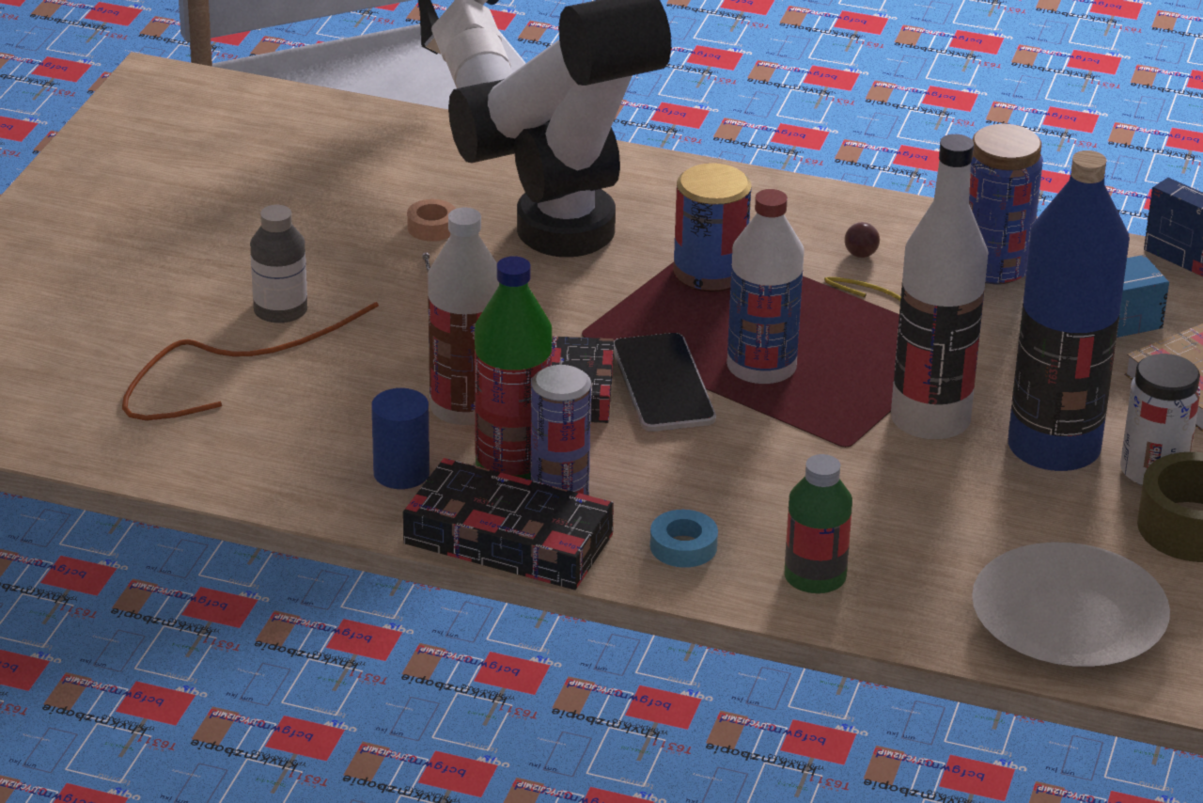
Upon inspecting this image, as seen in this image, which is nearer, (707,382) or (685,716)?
(707,382)

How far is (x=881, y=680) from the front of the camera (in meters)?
2.795

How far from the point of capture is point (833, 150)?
5043 millimetres

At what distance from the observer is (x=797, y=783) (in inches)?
151.72

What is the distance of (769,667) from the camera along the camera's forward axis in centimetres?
402.8

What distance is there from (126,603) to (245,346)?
1.036 meters

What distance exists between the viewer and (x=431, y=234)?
3.307 metres

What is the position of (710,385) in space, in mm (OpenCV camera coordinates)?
(105, -15, 3109)

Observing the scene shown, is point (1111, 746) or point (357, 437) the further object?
point (1111, 746)

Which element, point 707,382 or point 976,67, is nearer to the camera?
point 707,382

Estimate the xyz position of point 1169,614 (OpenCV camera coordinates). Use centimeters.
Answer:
(49.2, 18.4, 280.6)

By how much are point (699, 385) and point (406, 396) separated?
0.306m

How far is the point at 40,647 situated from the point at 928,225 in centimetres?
154.9

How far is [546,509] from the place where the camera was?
9.469ft

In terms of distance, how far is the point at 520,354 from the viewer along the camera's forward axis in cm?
288.7

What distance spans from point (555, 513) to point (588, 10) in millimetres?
499

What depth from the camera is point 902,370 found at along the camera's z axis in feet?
9.914
